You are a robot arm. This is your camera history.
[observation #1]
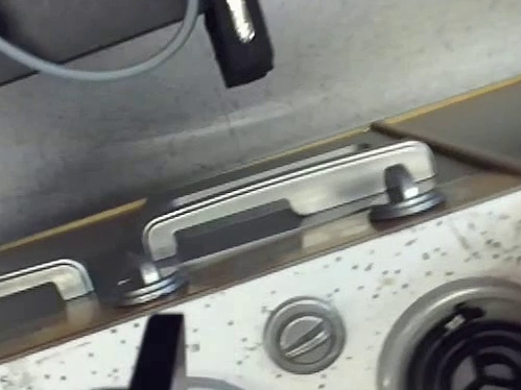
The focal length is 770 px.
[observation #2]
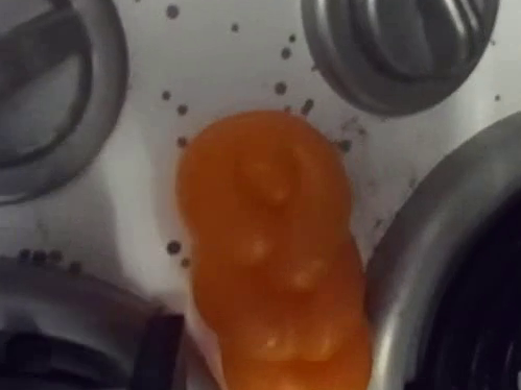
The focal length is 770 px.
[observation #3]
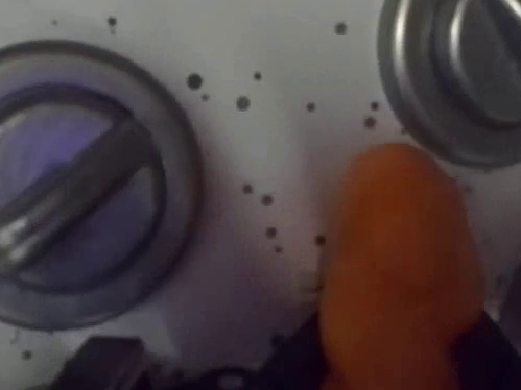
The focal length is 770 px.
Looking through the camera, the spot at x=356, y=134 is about 17 cm away.
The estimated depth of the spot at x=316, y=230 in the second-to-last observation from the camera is 17 cm.
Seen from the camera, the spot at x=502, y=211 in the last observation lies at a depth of 18 cm.
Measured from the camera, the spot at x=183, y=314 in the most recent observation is 16 cm away.
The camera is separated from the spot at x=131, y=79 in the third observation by 15 cm.
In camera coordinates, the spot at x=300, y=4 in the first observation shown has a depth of 98 cm.
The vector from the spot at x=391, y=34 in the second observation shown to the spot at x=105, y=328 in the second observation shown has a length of 9 cm.
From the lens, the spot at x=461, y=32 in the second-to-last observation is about 19 cm away.
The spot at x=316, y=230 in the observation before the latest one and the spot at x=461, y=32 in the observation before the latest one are 6 cm apart.
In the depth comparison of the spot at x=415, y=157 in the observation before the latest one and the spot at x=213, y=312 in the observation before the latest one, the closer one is the spot at x=213, y=312 in the observation before the latest one.
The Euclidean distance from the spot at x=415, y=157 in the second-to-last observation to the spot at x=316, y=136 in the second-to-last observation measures 4 cm.
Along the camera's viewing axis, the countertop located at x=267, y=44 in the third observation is 16 cm out.
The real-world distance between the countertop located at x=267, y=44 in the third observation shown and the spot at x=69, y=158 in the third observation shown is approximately 5 cm.
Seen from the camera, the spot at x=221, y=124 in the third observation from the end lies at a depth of 102 cm.
